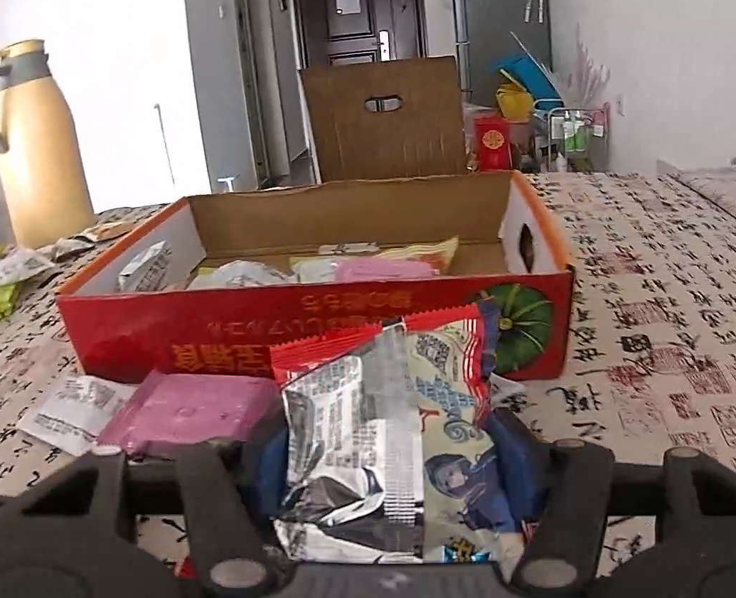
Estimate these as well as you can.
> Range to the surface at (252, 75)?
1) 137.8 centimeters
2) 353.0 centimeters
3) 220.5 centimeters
2
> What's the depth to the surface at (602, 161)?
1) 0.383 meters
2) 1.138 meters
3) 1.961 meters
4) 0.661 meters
3
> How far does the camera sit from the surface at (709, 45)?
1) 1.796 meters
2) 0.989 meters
2
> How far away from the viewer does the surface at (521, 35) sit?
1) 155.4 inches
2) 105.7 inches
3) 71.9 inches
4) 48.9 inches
2
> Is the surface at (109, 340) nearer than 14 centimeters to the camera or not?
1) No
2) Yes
1
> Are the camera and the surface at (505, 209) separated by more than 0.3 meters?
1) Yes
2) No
1
